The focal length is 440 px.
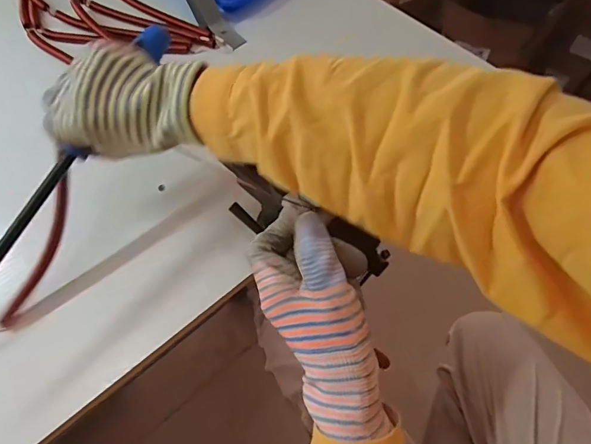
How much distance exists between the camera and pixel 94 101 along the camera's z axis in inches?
11.92

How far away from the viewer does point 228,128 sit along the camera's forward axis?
0.303 m

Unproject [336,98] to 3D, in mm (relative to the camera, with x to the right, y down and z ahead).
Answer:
(23, -74, 261)

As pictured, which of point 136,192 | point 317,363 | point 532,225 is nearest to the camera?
point 532,225

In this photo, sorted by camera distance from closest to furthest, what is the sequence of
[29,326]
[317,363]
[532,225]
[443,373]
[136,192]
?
[532,225]
[317,363]
[29,326]
[136,192]
[443,373]

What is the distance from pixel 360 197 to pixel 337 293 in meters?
0.060

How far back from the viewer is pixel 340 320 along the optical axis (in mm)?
270

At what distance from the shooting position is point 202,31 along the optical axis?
0.528 meters

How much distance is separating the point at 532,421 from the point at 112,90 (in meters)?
0.596

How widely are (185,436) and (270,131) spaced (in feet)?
3.490

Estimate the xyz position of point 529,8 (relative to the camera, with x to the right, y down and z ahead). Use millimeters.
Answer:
(690, -644, 1378)

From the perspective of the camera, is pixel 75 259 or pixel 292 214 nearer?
pixel 292 214

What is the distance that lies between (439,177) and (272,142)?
10.2 cm

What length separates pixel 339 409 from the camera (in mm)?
279

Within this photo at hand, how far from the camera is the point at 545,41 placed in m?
1.424

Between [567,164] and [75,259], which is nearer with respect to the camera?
[567,164]

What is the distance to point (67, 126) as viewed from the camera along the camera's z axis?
302 millimetres

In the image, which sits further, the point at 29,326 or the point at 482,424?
the point at 482,424

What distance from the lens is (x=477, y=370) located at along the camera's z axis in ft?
2.084

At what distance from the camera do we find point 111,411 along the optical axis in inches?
40.61

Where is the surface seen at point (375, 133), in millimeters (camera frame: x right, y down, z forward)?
(44, -52, 259)

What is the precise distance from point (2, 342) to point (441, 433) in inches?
23.08

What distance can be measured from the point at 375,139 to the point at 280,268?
0.336 feet
